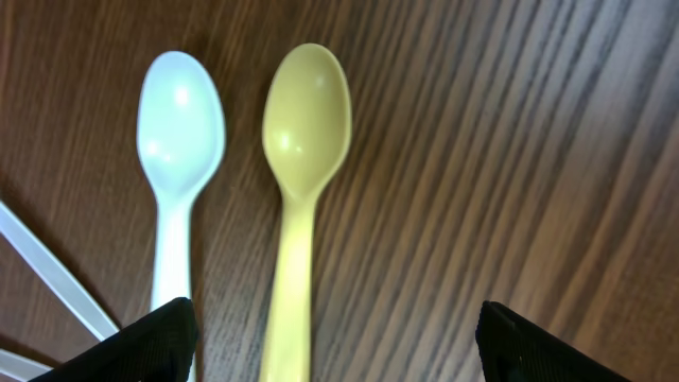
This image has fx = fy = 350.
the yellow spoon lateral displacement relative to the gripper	Left by 1.1 cm
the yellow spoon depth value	12.9 cm
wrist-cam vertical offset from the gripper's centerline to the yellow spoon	Up by 4.4 cm
